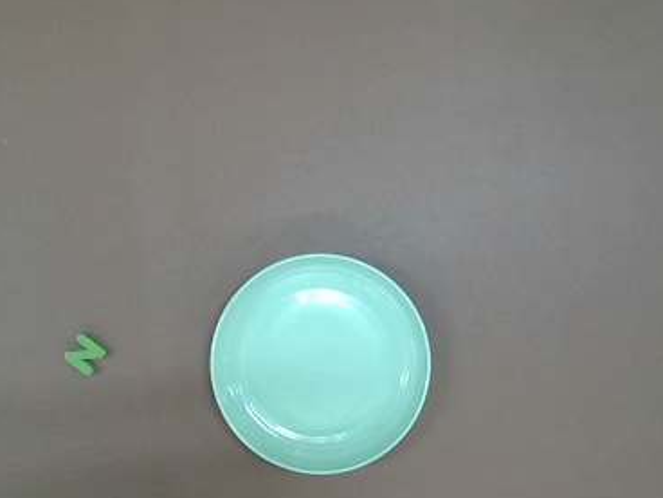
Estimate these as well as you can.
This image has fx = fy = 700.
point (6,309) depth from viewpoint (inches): 25.3
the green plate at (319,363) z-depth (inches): 25.3
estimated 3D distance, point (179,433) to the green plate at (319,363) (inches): 5.8
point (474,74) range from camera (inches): 26.0
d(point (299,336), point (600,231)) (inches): 11.6
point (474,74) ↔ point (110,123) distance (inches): 13.5
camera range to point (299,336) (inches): 25.3
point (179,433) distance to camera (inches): 25.2
